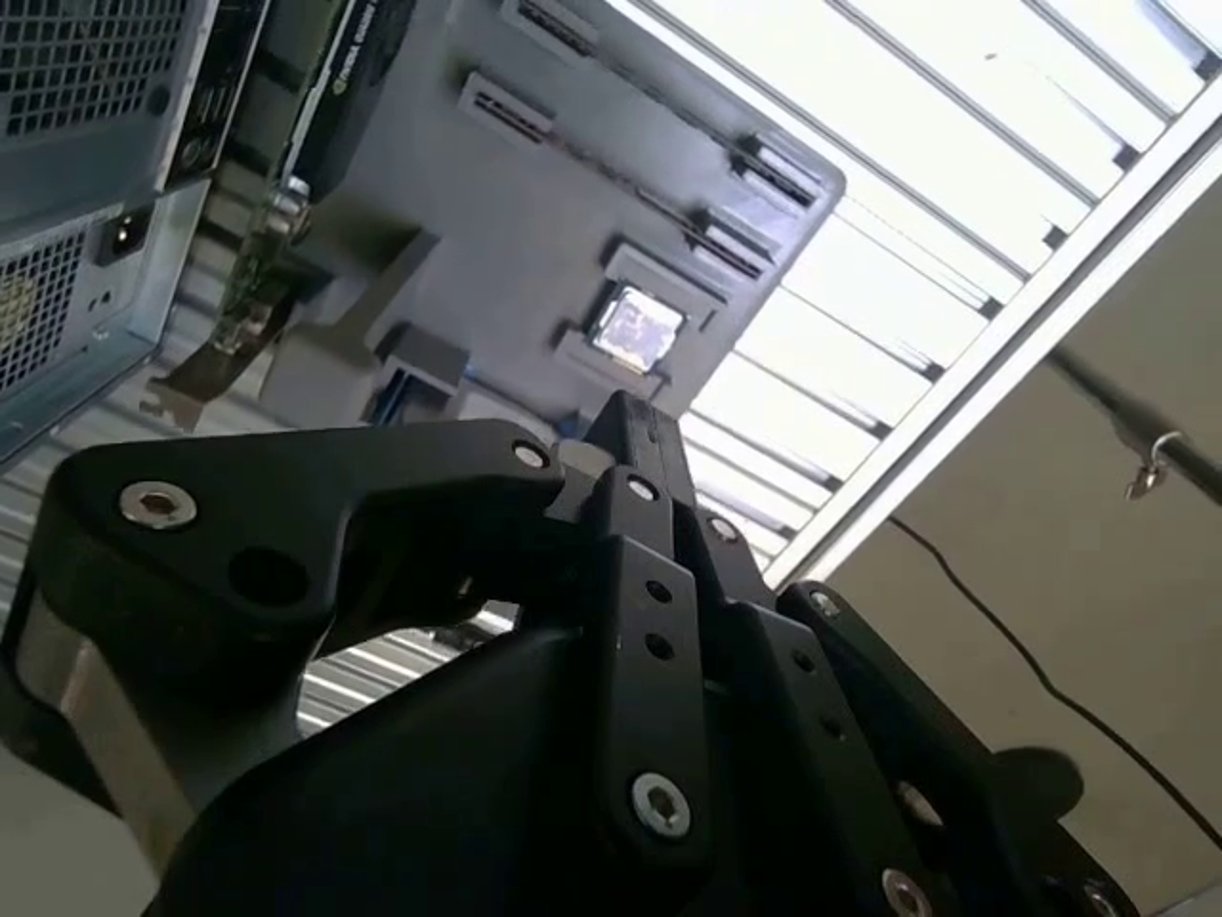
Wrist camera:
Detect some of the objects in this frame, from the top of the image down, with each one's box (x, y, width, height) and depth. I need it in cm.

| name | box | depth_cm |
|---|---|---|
| metal computer case | [0, 0, 220, 243] | 21.5 |
| metal computer case | [0, 181, 208, 285] | 30.6 |
| silver CPU chip | [590, 285, 95, 89] | 34.7 |

